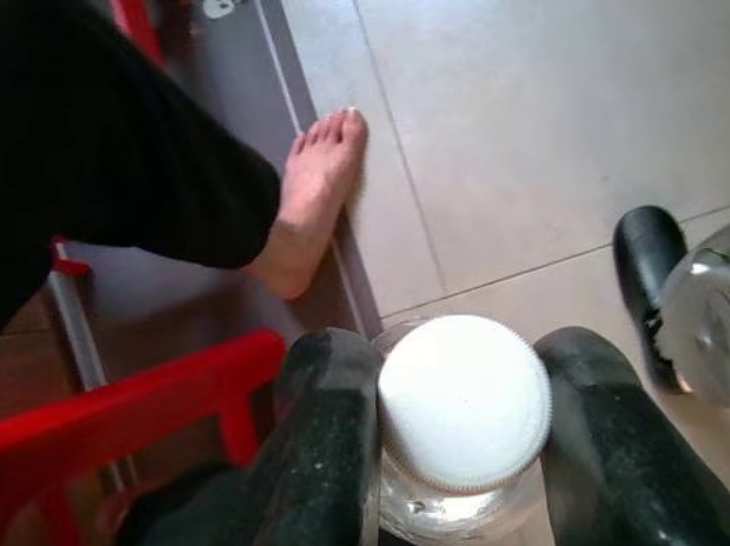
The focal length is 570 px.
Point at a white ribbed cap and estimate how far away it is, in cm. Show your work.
Location: (464, 385)
Opposite edges: (464, 316), (464, 492)
Size in pixels = 492 - 316 = 176 px
Real size ≈ 2.7 cm
Depth = focal length × real size / size in pixels = 570 × 2.7 / 176 = 8.7 cm
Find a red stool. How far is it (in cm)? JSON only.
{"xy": [29, 454], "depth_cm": 43.0}
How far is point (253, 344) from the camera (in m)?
0.691
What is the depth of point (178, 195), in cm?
39.5
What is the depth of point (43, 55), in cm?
27.9
